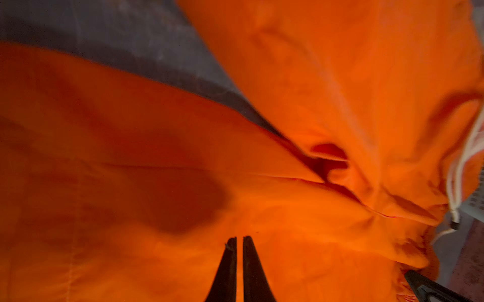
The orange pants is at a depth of 9 cm.
